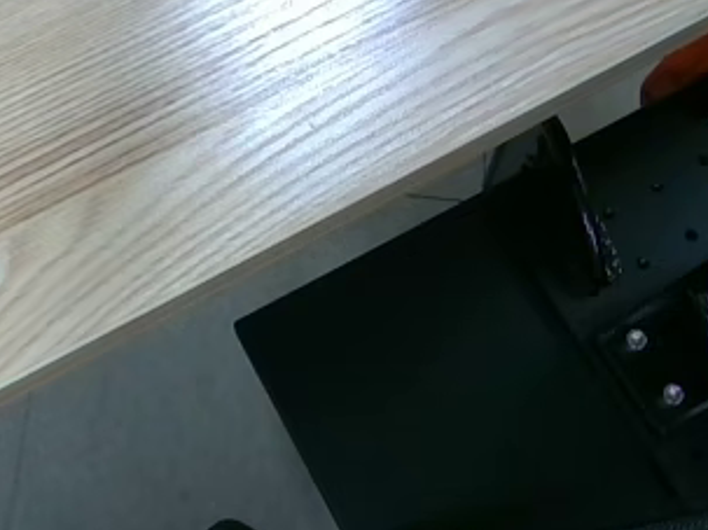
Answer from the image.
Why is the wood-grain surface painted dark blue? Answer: It isn't; it's a pale, light wood colour.
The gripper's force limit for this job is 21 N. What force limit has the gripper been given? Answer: 21 N
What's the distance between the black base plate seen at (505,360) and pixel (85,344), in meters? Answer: around 0.278 m
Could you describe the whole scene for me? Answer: A pale surface with streaky wood grain fills the upper left and catches a bright reflection. A flat black panel with holes, an upright bracket-like piece and two shiny bolt heads takes up much of the right side. Plain grey floor shows between and below them, and a bit of something reddish-orange peeks in at the upper right.
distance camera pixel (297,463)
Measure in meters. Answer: around 0.904 m
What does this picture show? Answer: It shows a close view of a light wood-grain surface beside a flat black panel with hardware on it, above a grey floor.
